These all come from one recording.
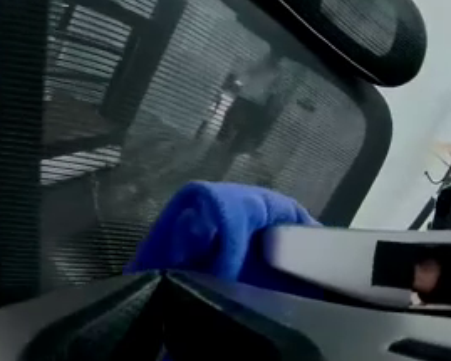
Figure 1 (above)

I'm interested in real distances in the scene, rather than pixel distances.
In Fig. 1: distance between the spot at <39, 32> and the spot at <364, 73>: 35.3 cm
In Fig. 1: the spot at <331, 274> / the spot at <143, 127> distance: 15.8 cm
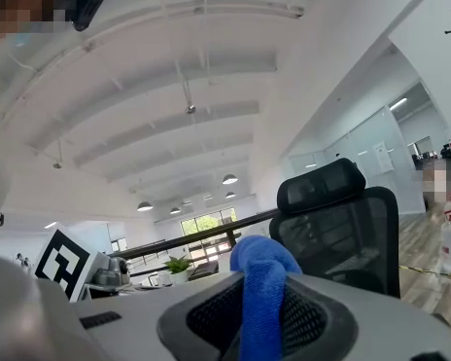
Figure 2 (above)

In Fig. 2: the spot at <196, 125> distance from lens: 394.4 cm
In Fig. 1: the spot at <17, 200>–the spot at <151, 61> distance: 14.3 cm
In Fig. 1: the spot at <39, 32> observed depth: 11.2 cm
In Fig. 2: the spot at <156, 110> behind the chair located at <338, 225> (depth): 279.0 cm
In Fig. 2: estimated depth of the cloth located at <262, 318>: 6.6 cm
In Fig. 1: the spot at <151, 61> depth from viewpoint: 17.1 cm
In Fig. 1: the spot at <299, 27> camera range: 24.0 cm
